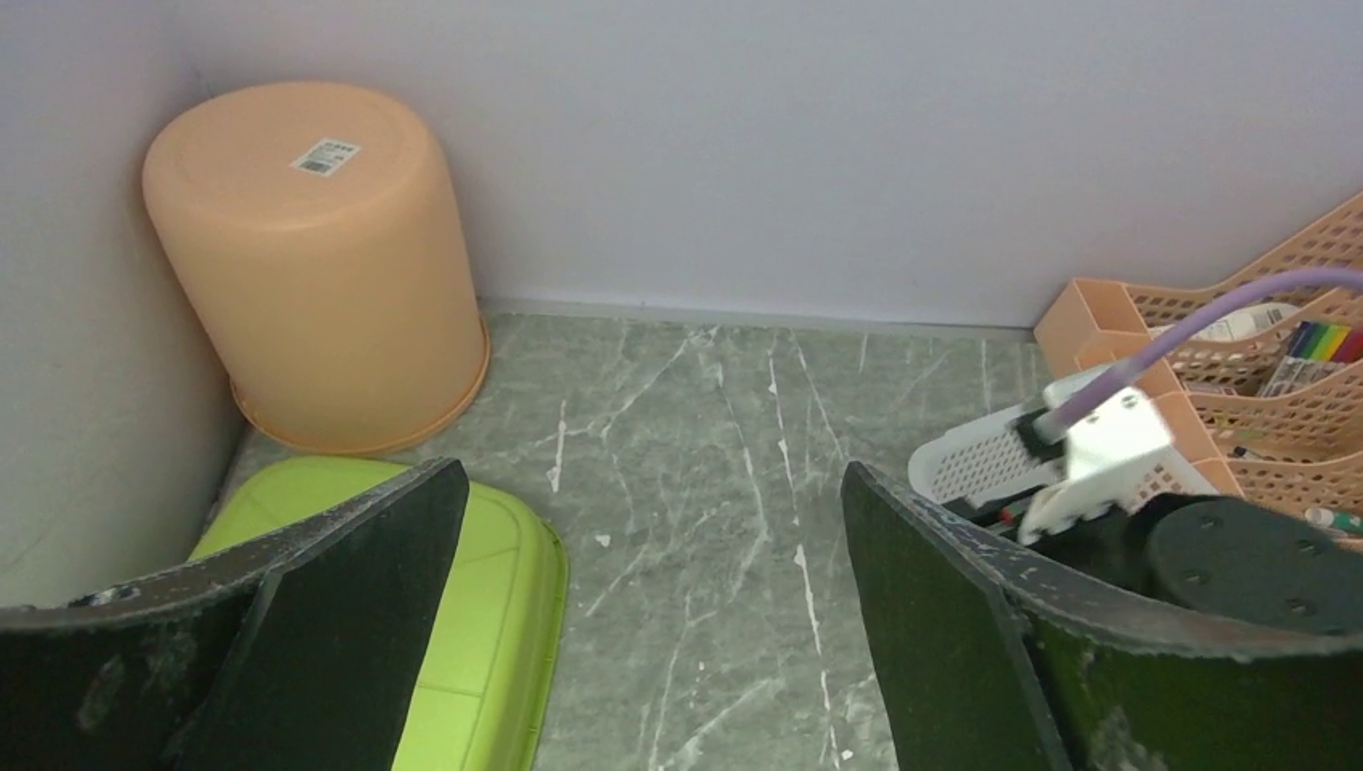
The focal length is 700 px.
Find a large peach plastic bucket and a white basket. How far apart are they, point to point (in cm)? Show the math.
Large peach plastic bucket: pixel (296, 175), depth ~ 48.9 cm
White basket: pixel (978, 466), depth ~ 59.2 cm
Offset in the image plane ~ 57.1 cm
Depth offset = 59.2 - 48.9 = 10.3 cm
Straight-line distance = sqrt(offset in the image plane**2 + depth offset**2) = sqrt(57.1**2 + 10.3**2) = 58.0 cm
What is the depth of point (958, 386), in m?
0.79
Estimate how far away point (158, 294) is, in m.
0.52
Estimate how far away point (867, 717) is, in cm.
55.1
